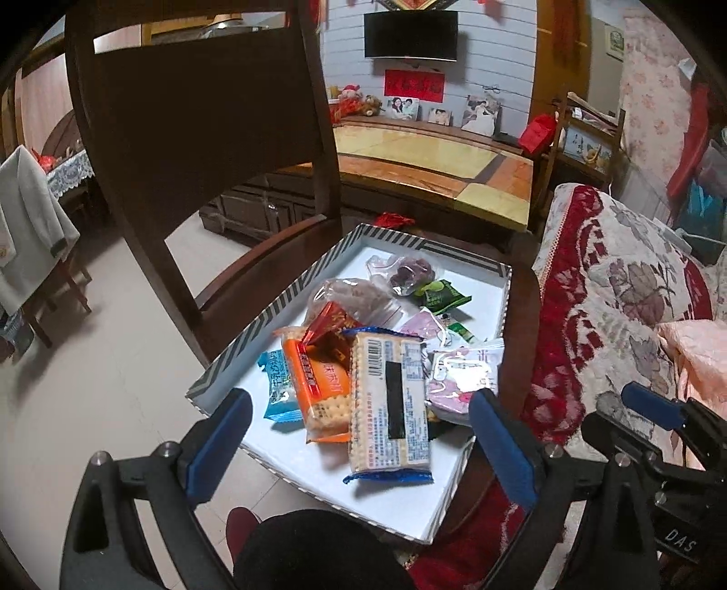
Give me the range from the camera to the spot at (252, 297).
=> 35.3 centimeters, roughly.
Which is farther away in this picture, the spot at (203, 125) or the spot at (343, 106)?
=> I'd go with the spot at (343, 106).
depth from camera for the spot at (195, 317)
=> Approximately 31.7 centimeters.
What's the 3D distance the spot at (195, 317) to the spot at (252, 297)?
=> Best guess: 8.3 centimeters.
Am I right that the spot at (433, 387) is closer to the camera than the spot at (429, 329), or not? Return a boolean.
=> True
